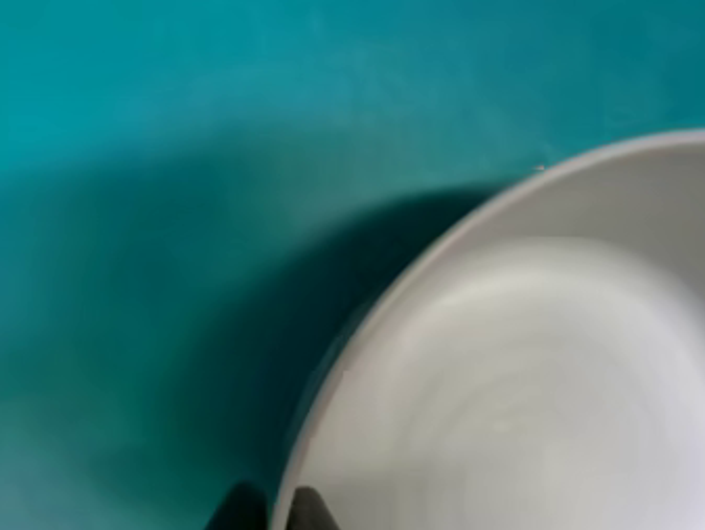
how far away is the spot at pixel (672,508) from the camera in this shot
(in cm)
13.5 centimeters
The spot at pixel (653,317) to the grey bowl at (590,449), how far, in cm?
2.7 centimeters
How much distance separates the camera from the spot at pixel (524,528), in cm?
13.0 centimeters
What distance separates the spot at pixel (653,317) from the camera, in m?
0.132 meters
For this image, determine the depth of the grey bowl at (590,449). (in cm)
13.2 centimeters
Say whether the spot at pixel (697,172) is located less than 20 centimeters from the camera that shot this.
yes
